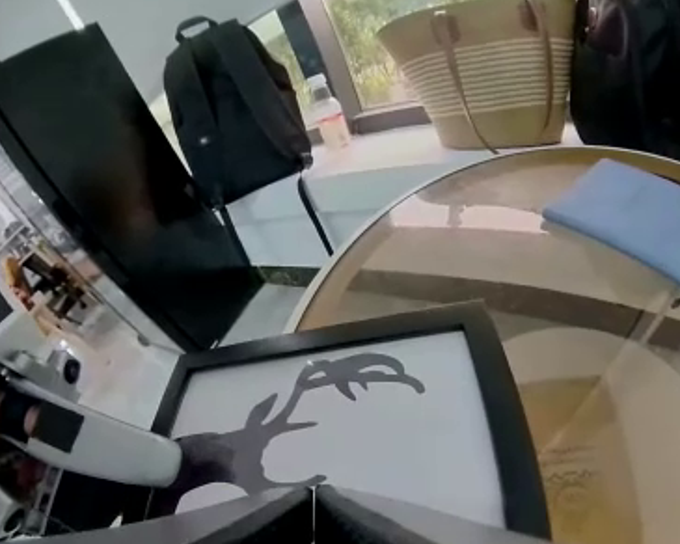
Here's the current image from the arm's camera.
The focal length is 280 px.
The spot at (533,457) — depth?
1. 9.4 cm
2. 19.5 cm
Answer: 1. 9.4 cm
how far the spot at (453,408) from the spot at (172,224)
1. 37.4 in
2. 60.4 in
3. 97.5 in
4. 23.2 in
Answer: 1. 37.4 in
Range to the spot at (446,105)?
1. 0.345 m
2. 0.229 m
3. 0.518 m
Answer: 3. 0.518 m
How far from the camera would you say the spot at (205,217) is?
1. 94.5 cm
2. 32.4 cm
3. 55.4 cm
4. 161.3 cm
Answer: 1. 94.5 cm
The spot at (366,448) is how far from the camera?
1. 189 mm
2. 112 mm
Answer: 2. 112 mm
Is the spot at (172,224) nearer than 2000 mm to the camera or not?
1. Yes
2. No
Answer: 1. Yes
